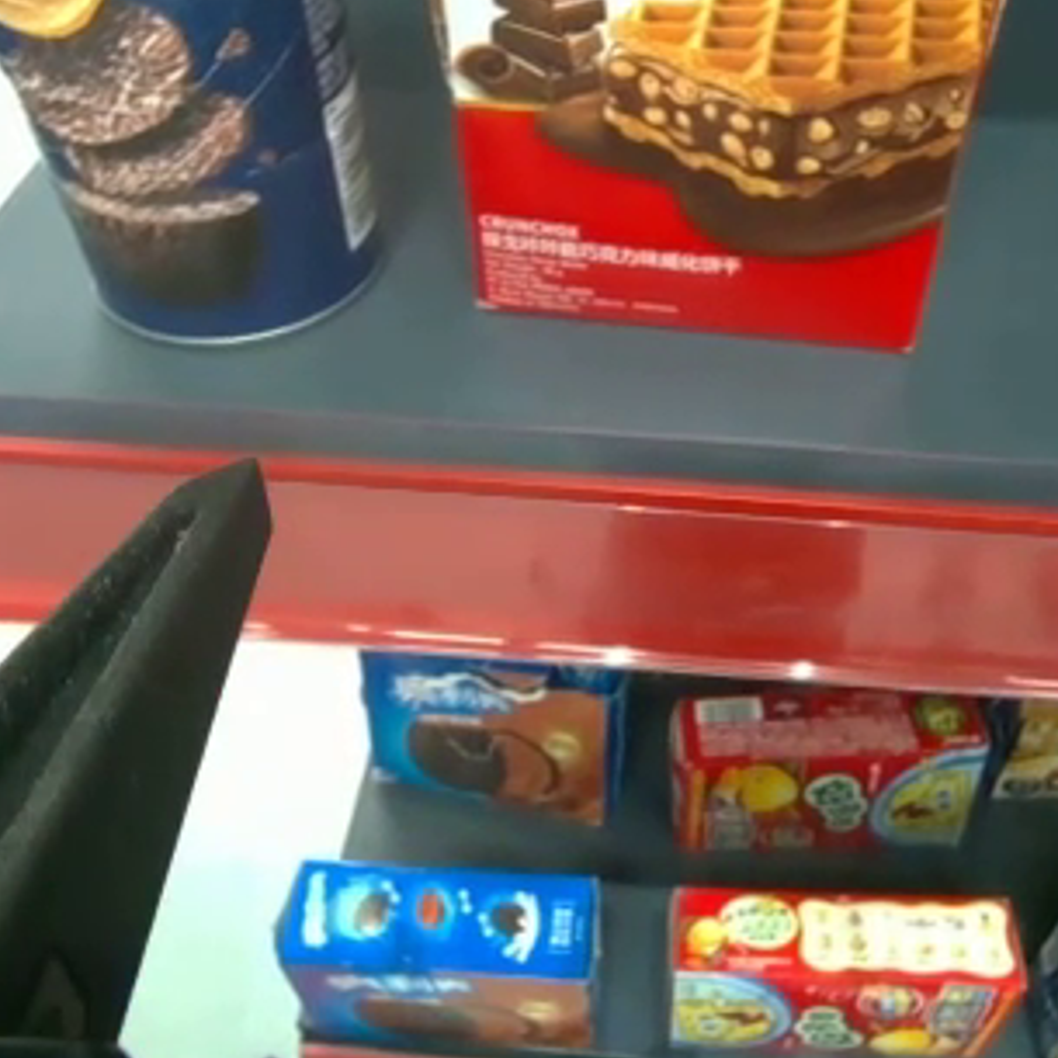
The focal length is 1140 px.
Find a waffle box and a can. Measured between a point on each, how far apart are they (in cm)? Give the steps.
Waffle box: pixel (712, 91), depth: about 19.9 cm
Can: pixel (168, 39), depth: about 19.4 cm
Difference across the image: about 9.5 cm
Depth difference = 19.9 - 19.4 = 0.5 cm
Distance = sqrt(difference across the image^2 + depth difference^2) = sqrt(9.5^2 + 0.5^2) = 9.5 cm
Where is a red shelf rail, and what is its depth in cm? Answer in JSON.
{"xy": [629, 574], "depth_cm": 22.2}
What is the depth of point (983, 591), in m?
0.219
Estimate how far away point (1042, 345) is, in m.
0.239
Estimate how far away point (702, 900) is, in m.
0.488
